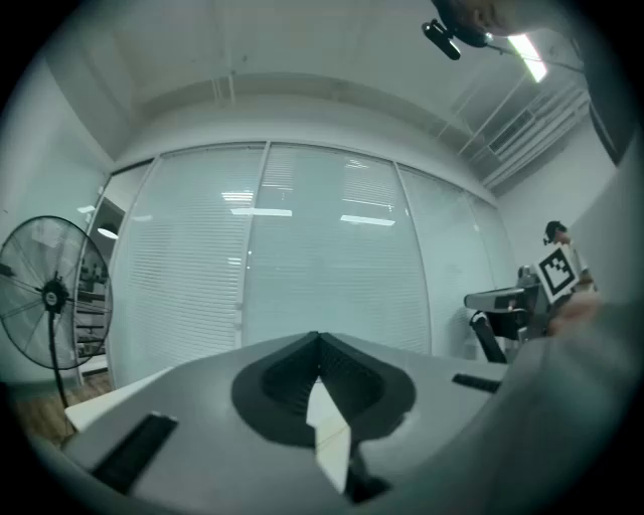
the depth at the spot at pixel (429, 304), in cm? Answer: Somewhere near 83.2 centimeters.
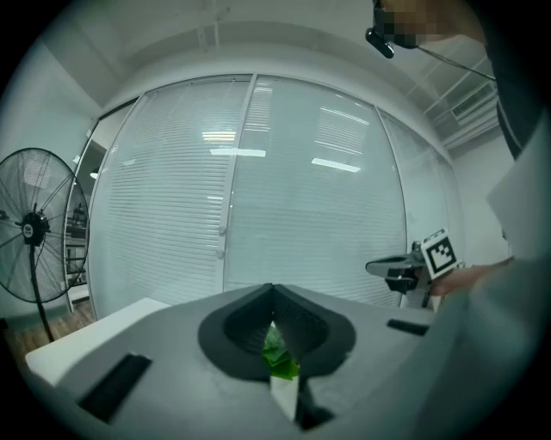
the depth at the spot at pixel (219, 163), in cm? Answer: Somewhere near 55.3 centimeters.
